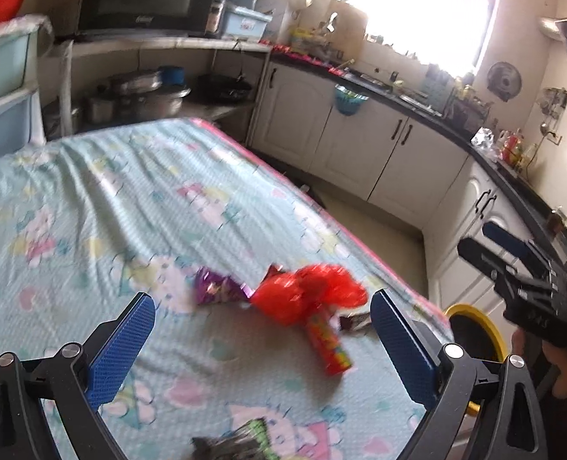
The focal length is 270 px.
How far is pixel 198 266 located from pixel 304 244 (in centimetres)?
16.6

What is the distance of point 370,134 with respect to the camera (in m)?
1.366

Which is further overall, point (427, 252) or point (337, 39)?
point (337, 39)

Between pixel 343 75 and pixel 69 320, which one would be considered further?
pixel 343 75

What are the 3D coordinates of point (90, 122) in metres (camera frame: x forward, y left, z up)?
(0.740, 0.712, 0.403)

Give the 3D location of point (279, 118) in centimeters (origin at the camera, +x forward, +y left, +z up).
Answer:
(151.2, 1.6, 67.4)

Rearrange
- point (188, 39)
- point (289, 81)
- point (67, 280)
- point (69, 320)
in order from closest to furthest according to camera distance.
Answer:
point (69, 320) < point (67, 280) < point (188, 39) < point (289, 81)

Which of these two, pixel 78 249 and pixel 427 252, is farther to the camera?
pixel 427 252

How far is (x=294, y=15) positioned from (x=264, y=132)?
943mm

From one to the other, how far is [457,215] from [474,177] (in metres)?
0.223

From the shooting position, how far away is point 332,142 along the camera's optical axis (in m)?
1.481

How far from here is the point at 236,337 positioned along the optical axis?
0.272 metres

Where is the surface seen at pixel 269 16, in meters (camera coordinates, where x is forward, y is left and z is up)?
(1.110, 0.046, 1.166)

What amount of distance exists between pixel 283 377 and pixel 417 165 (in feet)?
4.738

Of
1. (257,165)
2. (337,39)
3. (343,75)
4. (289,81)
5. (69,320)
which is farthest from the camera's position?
(337,39)

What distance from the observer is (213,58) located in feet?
4.513

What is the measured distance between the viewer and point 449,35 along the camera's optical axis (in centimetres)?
127.1

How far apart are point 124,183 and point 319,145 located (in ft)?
4.289

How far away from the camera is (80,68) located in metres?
0.665

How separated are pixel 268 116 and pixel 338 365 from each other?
1.533 metres

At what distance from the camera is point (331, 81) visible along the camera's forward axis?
1.272 meters

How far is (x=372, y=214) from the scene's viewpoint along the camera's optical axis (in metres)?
1.640

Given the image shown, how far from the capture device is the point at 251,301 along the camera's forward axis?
0.901 feet
